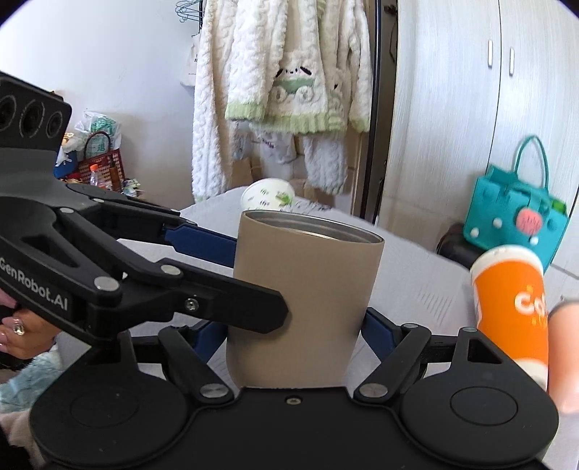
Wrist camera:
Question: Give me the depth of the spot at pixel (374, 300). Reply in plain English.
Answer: The distance between the lens and the spot at pixel (374, 300) is 251 millimetres.

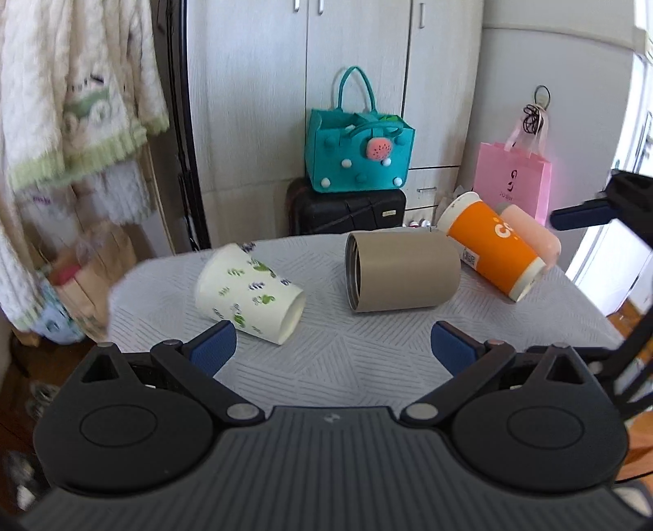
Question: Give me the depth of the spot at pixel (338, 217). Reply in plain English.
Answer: The distance between the lens and the spot at pixel (338, 217) is 856 millimetres.

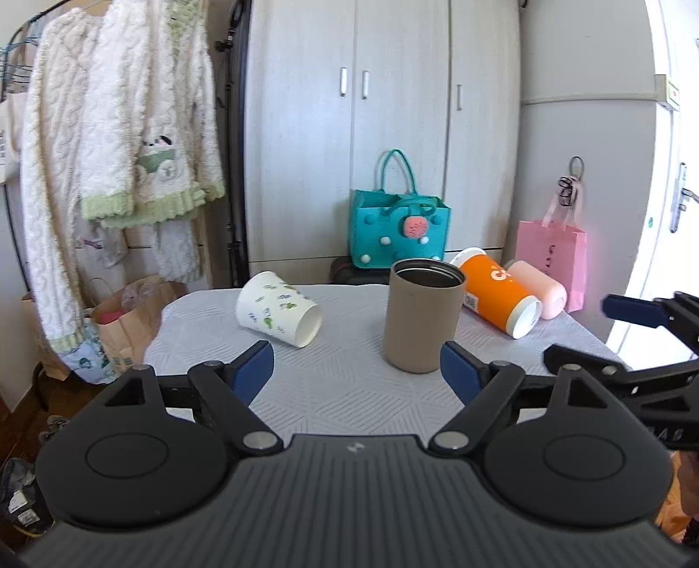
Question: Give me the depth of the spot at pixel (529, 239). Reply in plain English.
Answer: The distance between the lens and the spot at pixel (529, 239) is 1043 millimetres.

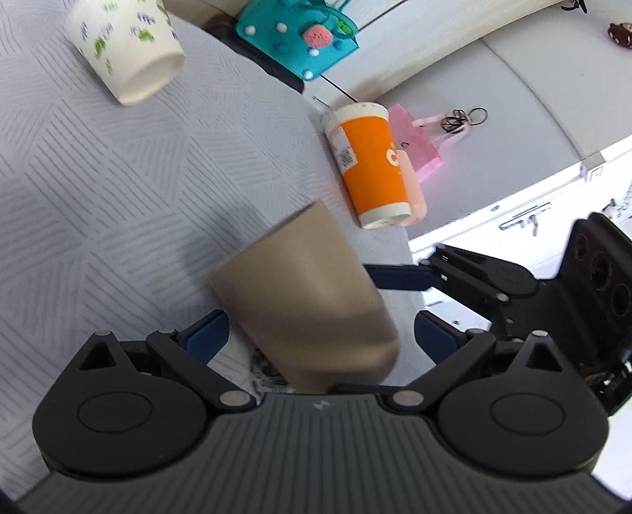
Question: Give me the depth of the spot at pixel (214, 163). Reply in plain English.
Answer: The distance between the lens and the spot at pixel (214, 163) is 196 millimetres.

